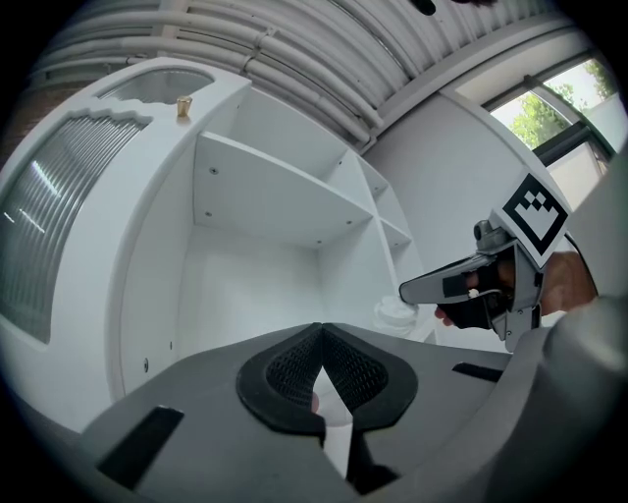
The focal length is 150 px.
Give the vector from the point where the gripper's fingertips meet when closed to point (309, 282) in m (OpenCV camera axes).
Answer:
(-0.034, 0.047, 0.347)

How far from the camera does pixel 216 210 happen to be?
274mm

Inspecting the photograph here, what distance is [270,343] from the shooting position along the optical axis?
0.07 meters

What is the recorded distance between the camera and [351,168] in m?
0.46

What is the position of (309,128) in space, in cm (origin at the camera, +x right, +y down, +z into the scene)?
(-2.7, -39.1, 39.6)

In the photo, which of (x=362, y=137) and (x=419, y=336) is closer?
(x=419, y=336)

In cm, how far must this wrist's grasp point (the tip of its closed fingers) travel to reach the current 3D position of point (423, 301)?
10.8

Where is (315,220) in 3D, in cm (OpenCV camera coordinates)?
(-0.6, -7.3, 35.8)

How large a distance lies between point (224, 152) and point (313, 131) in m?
0.36

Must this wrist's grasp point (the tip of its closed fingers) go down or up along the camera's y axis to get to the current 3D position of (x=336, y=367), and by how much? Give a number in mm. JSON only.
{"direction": "down", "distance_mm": 24}

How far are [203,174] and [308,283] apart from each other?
14.98 inches

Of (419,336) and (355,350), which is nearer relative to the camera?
(355,350)

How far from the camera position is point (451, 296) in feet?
0.36

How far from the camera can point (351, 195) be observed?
436 millimetres

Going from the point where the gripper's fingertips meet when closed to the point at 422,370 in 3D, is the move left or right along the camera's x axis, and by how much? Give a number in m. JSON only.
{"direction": "right", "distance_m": 0.032}

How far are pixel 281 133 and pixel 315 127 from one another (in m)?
0.11

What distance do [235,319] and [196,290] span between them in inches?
4.24

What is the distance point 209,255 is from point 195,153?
22.7 centimetres

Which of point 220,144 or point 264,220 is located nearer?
point 220,144

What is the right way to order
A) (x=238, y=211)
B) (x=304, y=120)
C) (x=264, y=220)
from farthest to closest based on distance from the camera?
(x=304, y=120) → (x=264, y=220) → (x=238, y=211)

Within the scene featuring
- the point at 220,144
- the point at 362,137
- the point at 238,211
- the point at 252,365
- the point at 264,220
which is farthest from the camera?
the point at 362,137

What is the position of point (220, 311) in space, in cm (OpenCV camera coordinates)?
(-21.3, 13.5, 27.7)

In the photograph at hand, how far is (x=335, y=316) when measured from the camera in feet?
1.34

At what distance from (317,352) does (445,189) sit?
3.589 feet

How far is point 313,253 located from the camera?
51.0 cm

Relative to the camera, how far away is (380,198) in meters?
0.68

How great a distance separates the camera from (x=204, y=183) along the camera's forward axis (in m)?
0.21
